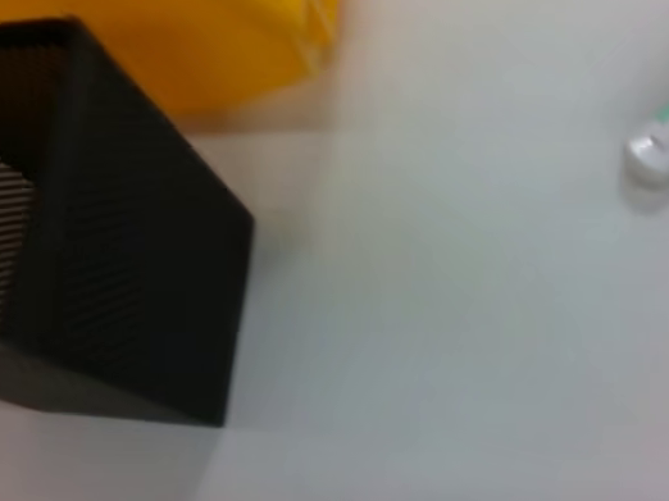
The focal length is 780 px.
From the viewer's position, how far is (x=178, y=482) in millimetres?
243

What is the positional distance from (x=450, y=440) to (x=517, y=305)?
44 millimetres

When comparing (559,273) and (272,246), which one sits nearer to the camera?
(559,273)

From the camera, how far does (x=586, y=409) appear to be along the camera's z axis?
220 mm

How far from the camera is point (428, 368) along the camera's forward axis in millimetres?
235

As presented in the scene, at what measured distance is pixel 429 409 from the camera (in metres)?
0.231

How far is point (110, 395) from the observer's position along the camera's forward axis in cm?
19.6

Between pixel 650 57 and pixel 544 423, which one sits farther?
pixel 650 57

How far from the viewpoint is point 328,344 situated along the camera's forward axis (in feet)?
0.806

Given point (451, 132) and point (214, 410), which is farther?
point (451, 132)

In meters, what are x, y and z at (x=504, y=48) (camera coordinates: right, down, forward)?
(0.057, -0.068, 0.264)

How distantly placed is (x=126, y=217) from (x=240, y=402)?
9.0 centimetres

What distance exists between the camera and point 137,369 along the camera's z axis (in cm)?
18.4

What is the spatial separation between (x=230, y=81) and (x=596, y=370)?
145mm

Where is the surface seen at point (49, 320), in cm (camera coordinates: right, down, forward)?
(-5.6, 1.4, 15.2)

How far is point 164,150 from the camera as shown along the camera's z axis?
7.76 inches

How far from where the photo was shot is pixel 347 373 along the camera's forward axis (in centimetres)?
24.1

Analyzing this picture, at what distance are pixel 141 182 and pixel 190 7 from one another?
5.9 centimetres

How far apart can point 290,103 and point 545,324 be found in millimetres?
118

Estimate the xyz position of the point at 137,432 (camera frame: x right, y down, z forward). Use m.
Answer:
(-0.063, 0.059, 0.252)

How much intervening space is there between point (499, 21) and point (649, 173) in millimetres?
77
